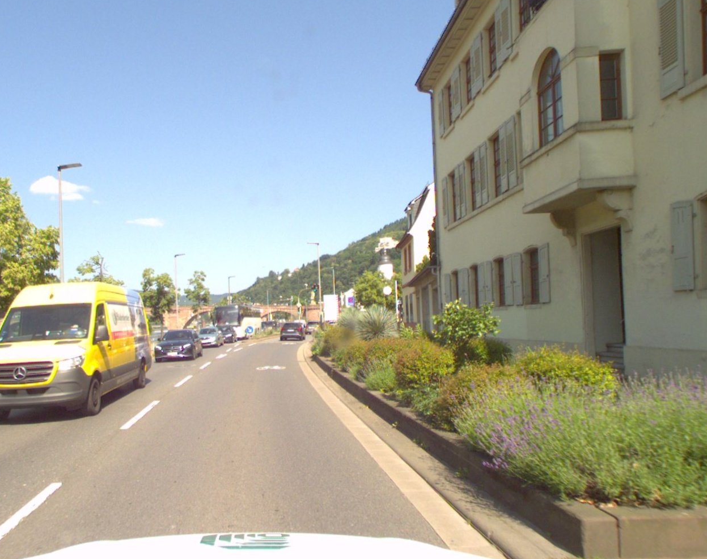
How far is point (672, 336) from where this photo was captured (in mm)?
10831

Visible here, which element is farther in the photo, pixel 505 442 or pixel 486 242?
pixel 486 242

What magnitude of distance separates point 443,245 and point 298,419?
16.6m

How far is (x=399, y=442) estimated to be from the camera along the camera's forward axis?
6.72m

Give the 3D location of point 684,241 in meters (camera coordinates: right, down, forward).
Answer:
(5.24, -0.55, 10.50)

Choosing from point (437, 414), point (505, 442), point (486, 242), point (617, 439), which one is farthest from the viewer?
point (486, 242)

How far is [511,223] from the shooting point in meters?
17.4

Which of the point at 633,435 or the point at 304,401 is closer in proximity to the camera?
the point at 633,435

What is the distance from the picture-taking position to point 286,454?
622 centimetres

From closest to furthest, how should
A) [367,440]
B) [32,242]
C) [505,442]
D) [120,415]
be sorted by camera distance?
1. [505,442]
2. [367,440]
3. [120,415]
4. [32,242]

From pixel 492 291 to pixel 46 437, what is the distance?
47.8ft

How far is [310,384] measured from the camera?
13.3 m

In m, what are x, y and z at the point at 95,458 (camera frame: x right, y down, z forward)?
(-3.11, 2.13, 6.02)

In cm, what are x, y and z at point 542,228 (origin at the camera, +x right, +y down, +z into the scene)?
(458, -123, 1549)

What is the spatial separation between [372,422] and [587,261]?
784cm

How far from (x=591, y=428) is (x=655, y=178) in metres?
8.49

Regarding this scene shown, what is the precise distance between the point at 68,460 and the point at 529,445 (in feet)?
16.2

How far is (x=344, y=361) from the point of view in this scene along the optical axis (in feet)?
43.4

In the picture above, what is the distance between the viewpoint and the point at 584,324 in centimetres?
1362

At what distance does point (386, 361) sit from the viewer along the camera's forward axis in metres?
10.4

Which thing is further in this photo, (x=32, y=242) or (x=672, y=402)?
(x=32, y=242)

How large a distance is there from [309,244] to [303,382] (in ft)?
90.5

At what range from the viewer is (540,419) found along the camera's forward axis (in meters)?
4.37
